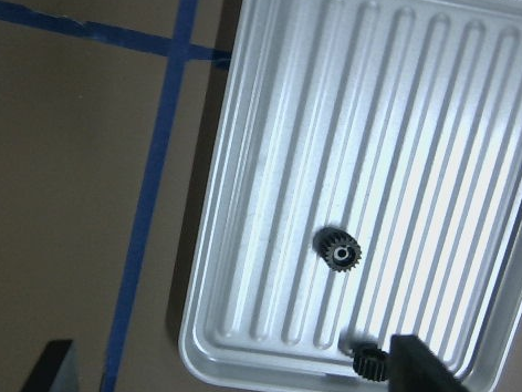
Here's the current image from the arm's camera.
1. Which way should the camera pan to push the ribbed metal tray at (x=382, y=119) out of the frame as quickly as possible: right or left?
left
2. If the centre marker had to be moved to sit on the ribbed metal tray at (x=382, y=119), should the marker go left or right?
right
